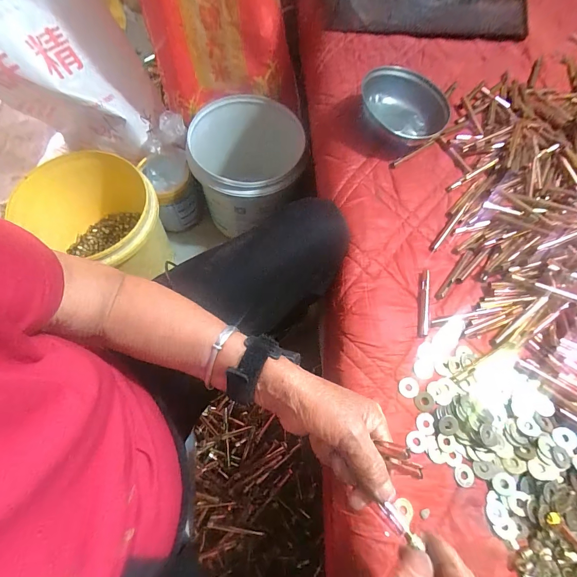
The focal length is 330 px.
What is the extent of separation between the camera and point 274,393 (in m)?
0.293

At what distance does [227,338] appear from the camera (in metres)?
0.313

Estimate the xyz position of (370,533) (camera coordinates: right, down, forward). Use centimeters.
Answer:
(8.2, 24.5, 33.4)

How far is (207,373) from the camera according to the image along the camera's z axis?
1.030 ft

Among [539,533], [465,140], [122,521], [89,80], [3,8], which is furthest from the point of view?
[89,80]

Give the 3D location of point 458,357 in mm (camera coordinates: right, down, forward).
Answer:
(208, 85, 408)

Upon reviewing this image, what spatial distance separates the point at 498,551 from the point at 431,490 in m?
0.076

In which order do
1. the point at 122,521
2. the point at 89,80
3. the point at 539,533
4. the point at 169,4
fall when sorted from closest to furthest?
the point at 122,521
the point at 539,533
the point at 169,4
the point at 89,80

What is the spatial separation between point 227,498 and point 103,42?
1.257m

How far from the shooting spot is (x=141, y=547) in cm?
28.6

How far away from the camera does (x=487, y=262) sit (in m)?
0.465

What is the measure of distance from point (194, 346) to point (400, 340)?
0.818 feet

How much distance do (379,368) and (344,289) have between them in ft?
0.354

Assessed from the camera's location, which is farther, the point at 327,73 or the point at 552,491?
the point at 327,73

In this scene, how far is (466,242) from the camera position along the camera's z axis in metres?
0.474

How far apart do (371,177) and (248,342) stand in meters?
0.330

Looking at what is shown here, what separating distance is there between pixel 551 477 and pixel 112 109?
107.2 cm

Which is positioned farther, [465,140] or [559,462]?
[465,140]

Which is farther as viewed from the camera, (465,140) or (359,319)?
(465,140)

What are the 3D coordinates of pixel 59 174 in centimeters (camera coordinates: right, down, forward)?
(-53.1, -26.5, 77.2)

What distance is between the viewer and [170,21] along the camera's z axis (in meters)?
0.647

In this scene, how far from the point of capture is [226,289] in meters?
0.448

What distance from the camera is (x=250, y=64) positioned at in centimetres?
81.8
